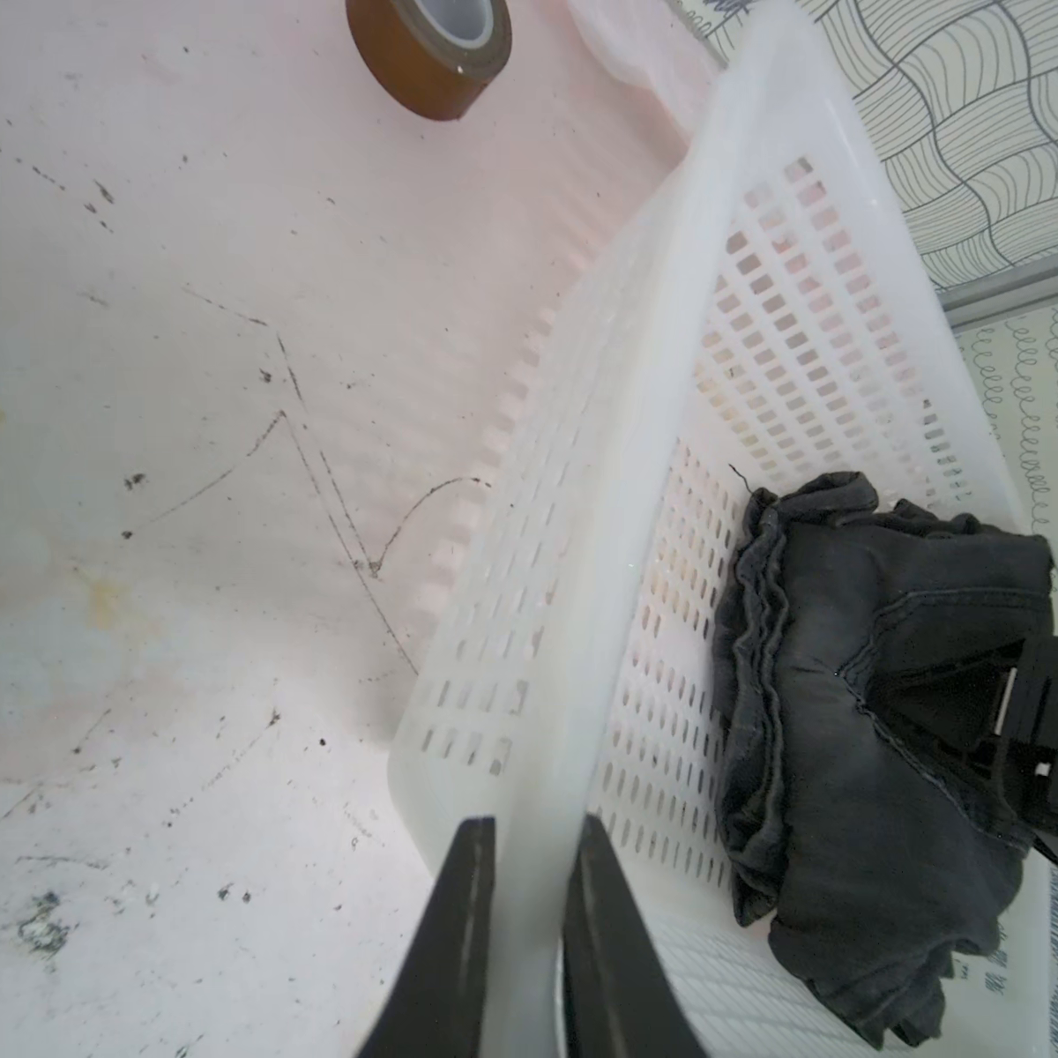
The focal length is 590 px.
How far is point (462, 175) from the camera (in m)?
0.24
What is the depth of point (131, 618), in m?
0.15
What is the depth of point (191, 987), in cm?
15.2
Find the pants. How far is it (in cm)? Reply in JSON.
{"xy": [836, 780], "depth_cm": 24.3}
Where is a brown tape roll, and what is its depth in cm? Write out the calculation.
Pixel: (428, 45)
Edges: (363, 60), (508, 60)
Apparent span = 508 - 363 = 145 px
True span ~ 5.4 cm
Distance from the camera = focal length * true span / apparent span = 590 * 5.4 / 145 = 22.0 cm
